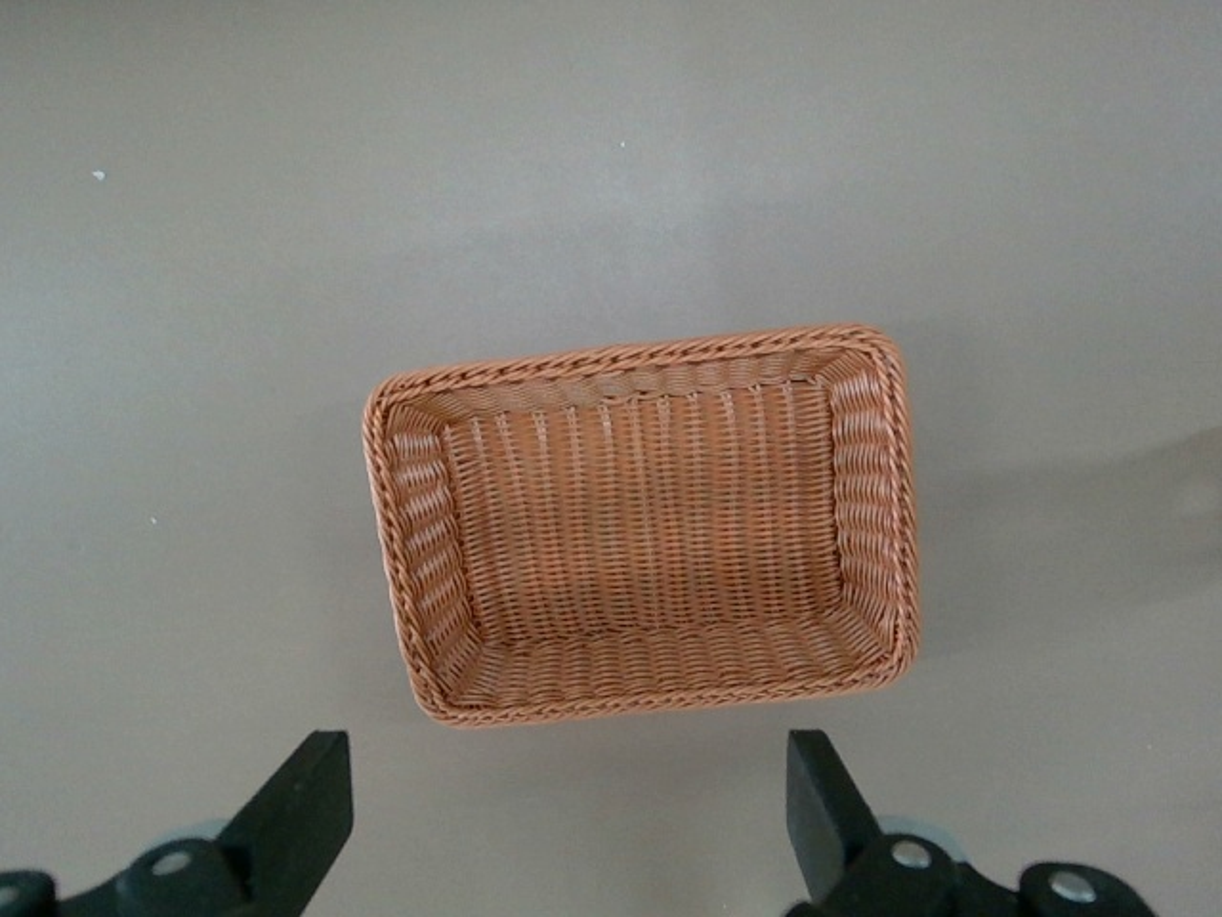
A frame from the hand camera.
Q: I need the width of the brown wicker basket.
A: Around 238 mm
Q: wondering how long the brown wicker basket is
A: Around 336 mm
